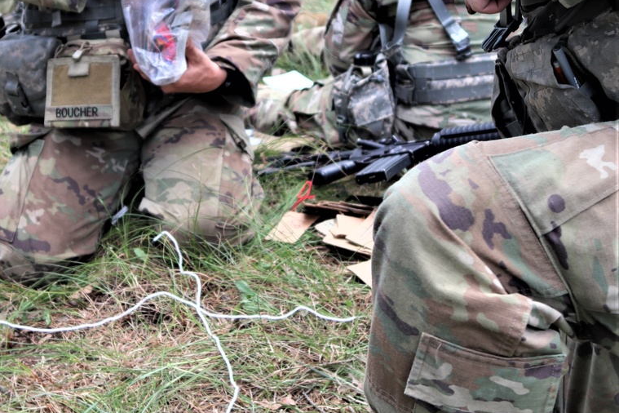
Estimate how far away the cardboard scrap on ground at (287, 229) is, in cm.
341.2
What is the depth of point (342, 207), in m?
3.547
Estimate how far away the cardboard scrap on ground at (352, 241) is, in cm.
330.7
